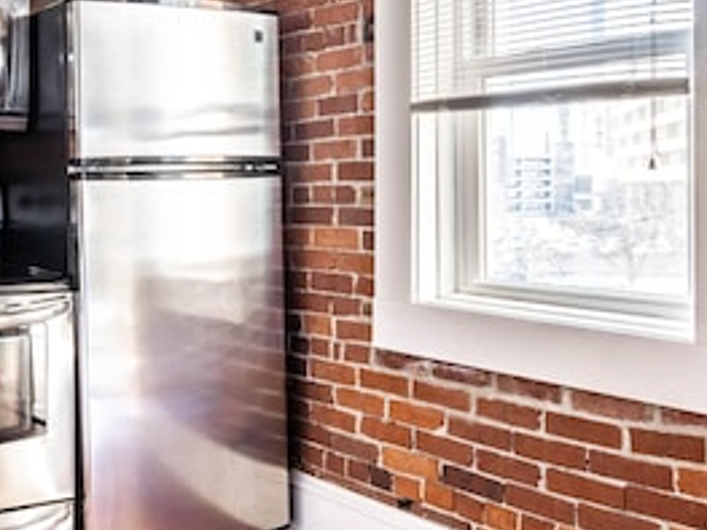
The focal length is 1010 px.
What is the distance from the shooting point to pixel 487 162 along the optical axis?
106 inches

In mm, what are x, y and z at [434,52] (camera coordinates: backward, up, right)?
(-2711, 562, 204)

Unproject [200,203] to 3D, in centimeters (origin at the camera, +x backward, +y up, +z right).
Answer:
(-285, 18, -44)

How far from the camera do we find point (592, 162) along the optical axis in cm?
245

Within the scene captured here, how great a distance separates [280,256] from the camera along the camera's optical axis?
10.0ft

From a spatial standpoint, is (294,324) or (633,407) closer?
(633,407)

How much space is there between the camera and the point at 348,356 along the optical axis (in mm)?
2998

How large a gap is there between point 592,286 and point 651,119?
0.41 metres

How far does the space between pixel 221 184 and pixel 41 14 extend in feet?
2.39

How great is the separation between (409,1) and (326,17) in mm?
353

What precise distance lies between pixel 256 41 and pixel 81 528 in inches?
58.7

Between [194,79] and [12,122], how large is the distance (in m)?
0.57

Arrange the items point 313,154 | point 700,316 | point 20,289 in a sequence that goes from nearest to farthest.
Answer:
point 700,316
point 20,289
point 313,154

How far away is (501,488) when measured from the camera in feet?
8.52

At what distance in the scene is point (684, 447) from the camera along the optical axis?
7.31 ft

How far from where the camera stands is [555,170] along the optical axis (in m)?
2.54

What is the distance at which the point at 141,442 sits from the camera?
279 centimetres

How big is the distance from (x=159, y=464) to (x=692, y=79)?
167cm

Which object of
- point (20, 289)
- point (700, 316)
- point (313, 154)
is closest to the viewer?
point (700, 316)

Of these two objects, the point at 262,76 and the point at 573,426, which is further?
the point at 262,76

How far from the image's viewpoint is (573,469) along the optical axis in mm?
2440

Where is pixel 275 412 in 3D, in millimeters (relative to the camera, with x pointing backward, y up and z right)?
(-3071, -444, -242)

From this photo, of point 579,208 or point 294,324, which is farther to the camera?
point 294,324
